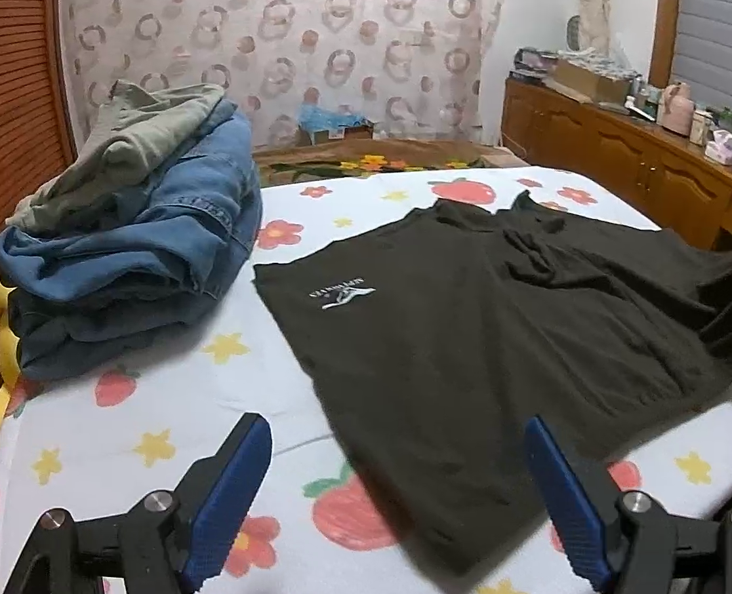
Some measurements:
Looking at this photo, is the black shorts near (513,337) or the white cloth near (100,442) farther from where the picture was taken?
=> The black shorts is deeper.
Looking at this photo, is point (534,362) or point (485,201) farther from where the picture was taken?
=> Point (485,201) is deeper.
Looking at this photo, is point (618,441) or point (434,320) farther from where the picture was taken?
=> Point (434,320) is deeper.
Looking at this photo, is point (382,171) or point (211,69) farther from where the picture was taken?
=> Point (211,69) is deeper.
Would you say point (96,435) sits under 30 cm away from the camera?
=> Yep
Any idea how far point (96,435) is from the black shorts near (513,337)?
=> 26.2 cm or so.
